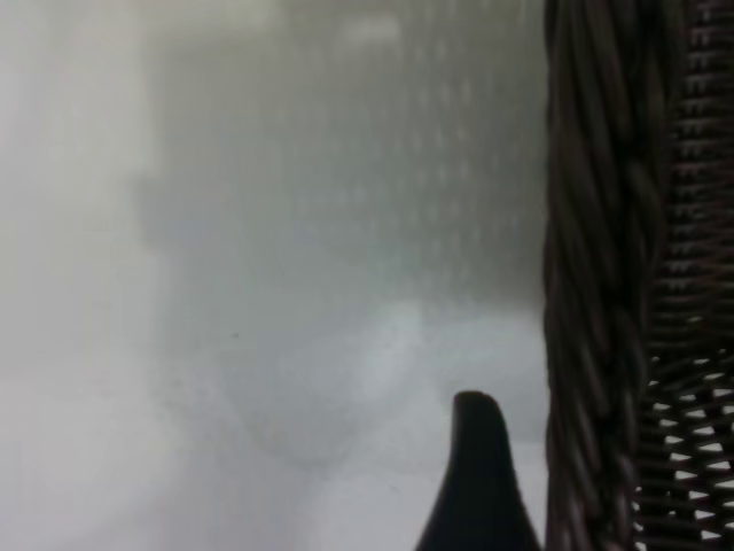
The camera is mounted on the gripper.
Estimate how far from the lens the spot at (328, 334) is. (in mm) 229 millimeters
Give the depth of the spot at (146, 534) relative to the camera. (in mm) 254 millimeters
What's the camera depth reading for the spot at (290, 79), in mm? 195 millimeters
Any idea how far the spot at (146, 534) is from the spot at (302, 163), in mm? 147 millimeters
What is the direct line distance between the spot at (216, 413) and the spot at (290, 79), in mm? 112 millimeters
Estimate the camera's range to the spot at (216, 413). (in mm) 237 millimeters
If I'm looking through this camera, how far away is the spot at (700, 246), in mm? 202 millimeters
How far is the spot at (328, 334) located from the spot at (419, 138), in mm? 70 millimeters
